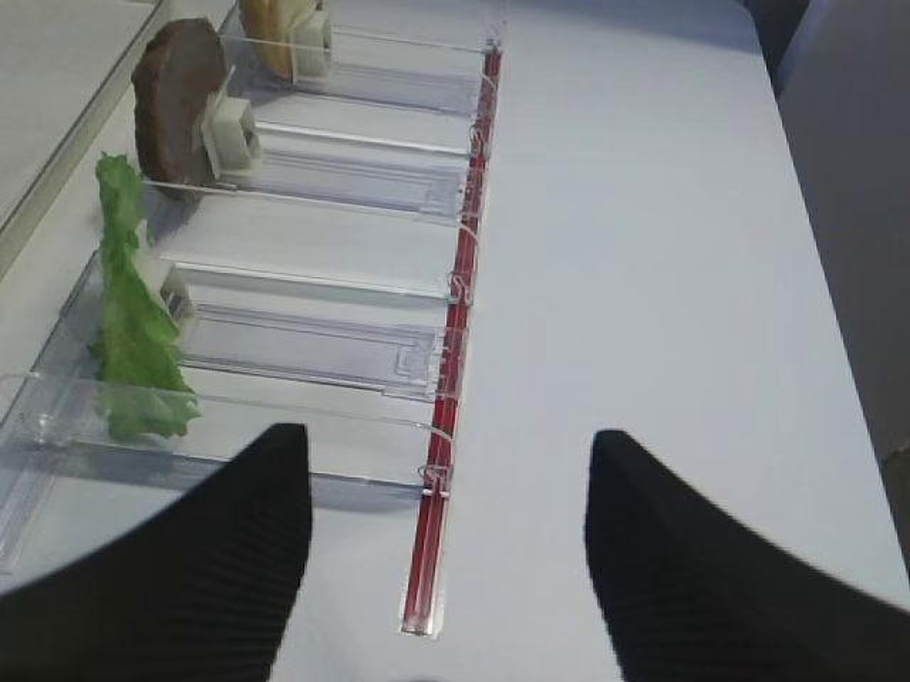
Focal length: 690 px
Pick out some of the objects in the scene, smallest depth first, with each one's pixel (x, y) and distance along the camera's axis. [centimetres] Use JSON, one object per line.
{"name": "green lettuce leaf", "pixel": [135, 347], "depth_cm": 26.1}
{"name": "white plastic block", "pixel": [231, 139], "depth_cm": 37.3}
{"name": "white plastic block", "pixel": [310, 36], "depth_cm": 42.5}

